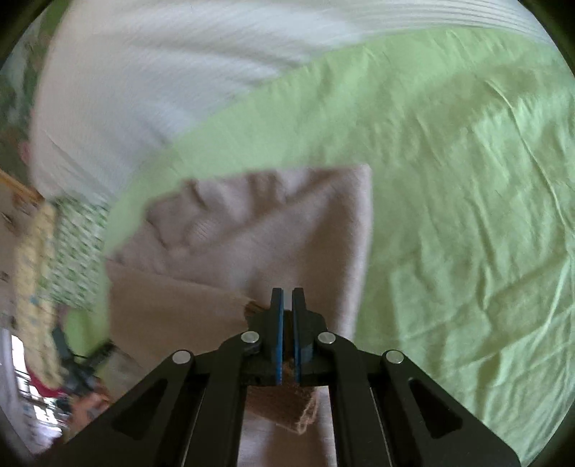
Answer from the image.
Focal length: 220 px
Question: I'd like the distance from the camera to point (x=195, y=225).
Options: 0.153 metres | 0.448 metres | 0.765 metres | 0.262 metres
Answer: 0.262 metres

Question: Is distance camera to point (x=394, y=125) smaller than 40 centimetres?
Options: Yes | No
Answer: Yes

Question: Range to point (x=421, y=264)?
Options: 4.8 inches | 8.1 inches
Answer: 4.8 inches

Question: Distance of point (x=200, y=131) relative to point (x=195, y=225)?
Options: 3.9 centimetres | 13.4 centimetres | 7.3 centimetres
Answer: 13.4 centimetres

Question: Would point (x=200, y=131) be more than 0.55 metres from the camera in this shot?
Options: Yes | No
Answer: No

